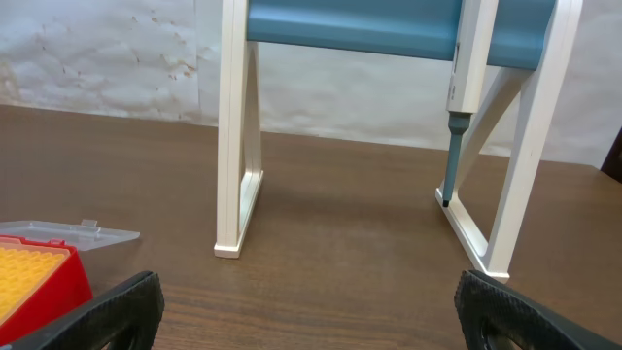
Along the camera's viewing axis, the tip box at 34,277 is 228mm out.
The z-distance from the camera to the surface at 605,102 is 588mm.
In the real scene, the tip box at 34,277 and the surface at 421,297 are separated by 327mm, point to point.
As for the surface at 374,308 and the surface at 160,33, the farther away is the surface at 160,33.
